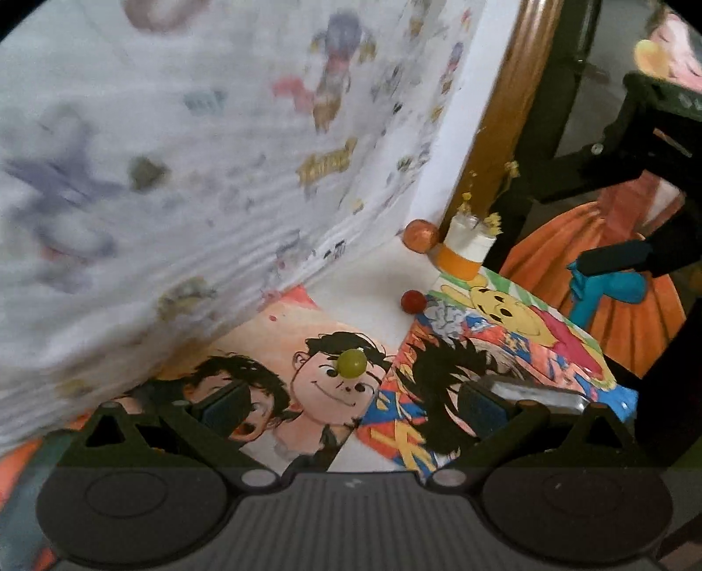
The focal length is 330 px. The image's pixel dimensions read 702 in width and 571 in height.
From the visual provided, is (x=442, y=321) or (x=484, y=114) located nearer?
(x=442, y=321)

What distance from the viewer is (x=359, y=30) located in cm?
15.7

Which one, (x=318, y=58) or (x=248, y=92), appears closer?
(x=248, y=92)

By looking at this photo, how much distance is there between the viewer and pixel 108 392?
139 mm

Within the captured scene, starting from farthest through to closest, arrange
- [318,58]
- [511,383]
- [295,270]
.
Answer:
[511,383] > [295,270] > [318,58]

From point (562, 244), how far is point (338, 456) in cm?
78.3

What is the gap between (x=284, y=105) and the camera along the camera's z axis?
6.02 inches

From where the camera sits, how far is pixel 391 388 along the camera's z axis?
287mm

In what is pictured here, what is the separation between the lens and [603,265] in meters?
0.143

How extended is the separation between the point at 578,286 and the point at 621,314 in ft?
0.549

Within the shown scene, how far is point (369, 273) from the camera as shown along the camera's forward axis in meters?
0.456

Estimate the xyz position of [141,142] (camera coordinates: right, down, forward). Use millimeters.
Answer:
(-84, -63, 96)

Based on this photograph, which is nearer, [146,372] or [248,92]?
[248,92]

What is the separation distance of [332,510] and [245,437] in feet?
0.574

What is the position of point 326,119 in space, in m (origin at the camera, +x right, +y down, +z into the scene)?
(-0.018, -0.123, 0.192)

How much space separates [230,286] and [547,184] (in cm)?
19.5

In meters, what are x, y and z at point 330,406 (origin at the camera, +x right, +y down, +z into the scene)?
(-0.019, 0.081, 0.251)

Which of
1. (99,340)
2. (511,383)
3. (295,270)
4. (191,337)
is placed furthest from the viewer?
(511,383)

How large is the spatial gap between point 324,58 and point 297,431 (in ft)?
0.814

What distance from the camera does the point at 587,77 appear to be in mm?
499

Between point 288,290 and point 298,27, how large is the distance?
0.229 meters

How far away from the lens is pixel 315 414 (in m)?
0.240

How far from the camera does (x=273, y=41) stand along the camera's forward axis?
0.116m
